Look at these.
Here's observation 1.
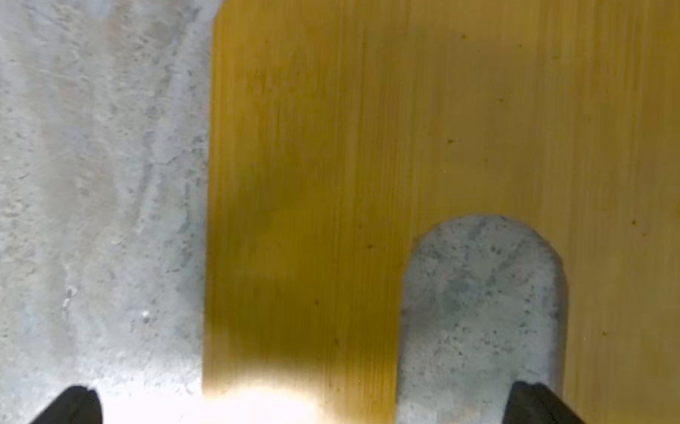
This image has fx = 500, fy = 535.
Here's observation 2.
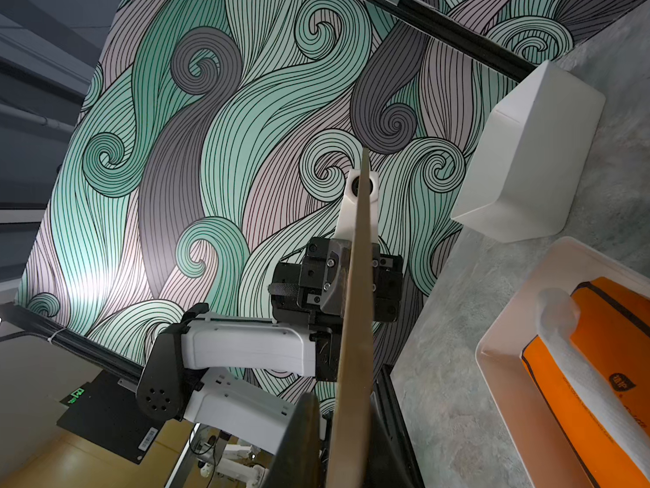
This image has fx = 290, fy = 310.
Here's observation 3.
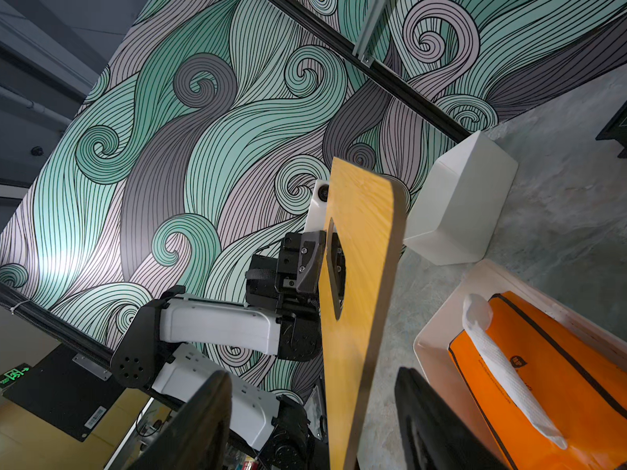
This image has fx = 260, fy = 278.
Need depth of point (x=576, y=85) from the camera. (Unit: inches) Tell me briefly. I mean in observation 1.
By my estimate, point (x=576, y=85) is 4.5 inches from the camera.
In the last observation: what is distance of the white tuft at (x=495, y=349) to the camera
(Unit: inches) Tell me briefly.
The white tuft at (x=495, y=349) sits 8.3 inches from the camera.
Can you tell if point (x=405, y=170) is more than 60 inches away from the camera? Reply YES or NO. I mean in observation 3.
NO
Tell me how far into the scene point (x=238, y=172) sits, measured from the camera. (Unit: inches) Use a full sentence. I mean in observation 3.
From where the picture was taken, point (x=238, y=172) is about 29.8 inches away.
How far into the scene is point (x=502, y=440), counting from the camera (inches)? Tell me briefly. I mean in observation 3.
By my estimate, point (x=502, y=440) is 8.0 inches from the camera.
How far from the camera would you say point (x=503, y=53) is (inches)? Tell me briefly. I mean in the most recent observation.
In camera coordinates, point (x=503, y=53) has a depth of 20.3 inches.
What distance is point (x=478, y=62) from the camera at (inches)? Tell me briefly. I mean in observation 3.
Point (x=478, y=62) lies at roughly 22.3 inches from the camera.
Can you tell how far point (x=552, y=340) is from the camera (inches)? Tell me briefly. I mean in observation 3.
Point (x=552, y=340) is at a depth of 8.2 inches.
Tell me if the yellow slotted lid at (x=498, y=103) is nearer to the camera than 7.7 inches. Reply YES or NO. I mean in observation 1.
YES
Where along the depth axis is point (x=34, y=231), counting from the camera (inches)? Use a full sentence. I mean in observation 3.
Seen from the camera, point (x=34, y=231) lies at a depth of 28.4 inches.
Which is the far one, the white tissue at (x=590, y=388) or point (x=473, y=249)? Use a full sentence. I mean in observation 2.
Comparing point (x=473, y=249) and the white tissue at (x=590, y=388), the more distant object is point (x=473, y=249).
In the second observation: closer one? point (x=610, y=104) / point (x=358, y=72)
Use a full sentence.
Of point (x=610, y=104) and point (x=358, y=72), nearest the camera position is point (x=610, y=104).
